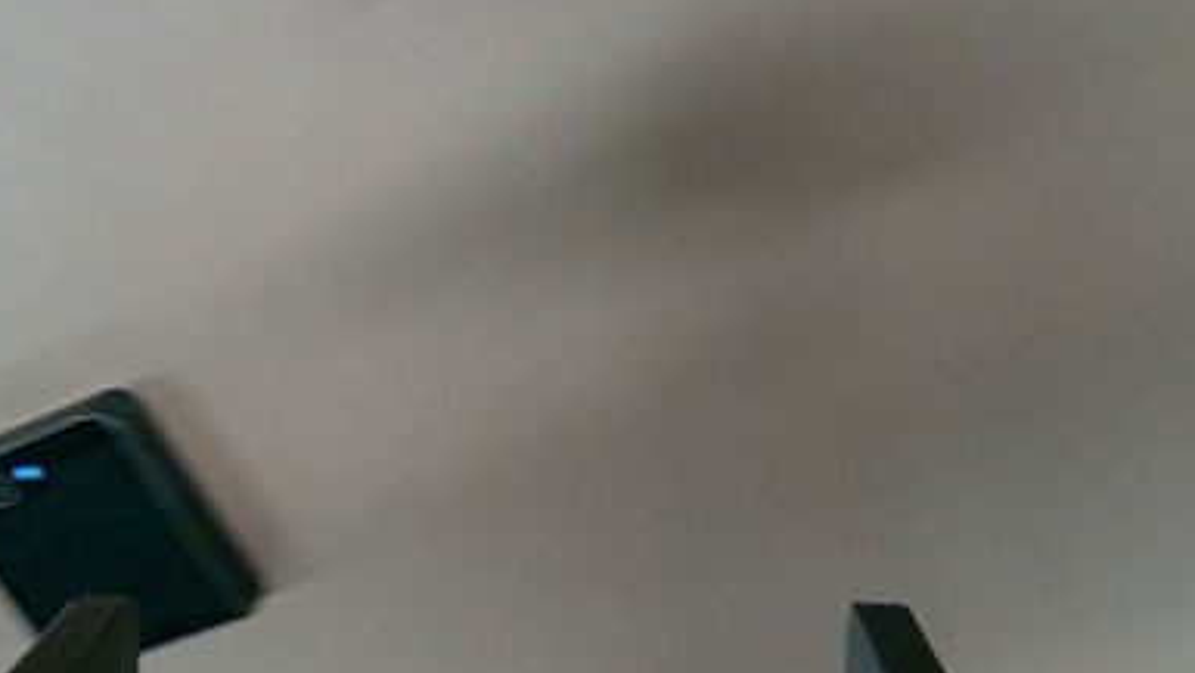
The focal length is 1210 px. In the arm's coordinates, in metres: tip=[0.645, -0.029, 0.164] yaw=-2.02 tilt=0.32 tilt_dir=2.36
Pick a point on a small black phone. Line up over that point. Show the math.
Small black phone: pixel (76, 503)
Going straight down, the gripper lands at: (600, 161)
Offset right in the image ≈ -0.159 m
Offset up in the image ≈ -0.109 m
Image right, in the arm's axes = (cos(yaw), sin(yaw)) = (cos(-2.02), sin(-2.02)) = (-0.434, -0.901)
Image up, in the arm's axes = (-sin(yaw), cos(yaw)) = (0.901, -0.434)
Move = offset right * image right + offset up * image up = -0.159 * (-0.434, -0.901) + (-0.109) * (0.901, -0.434) = (-0.029, 0.191) m
Goal = tip + move = (0.645, -0.029) + (-0.029, 0.191) = (0.616, 0.162) m
Length of the move = sqrt((-0.029)^2 + 0.191^2) = 0.193 m
Lined up before the move (within 0.02 m)? 0.193 >= 0.02, so no
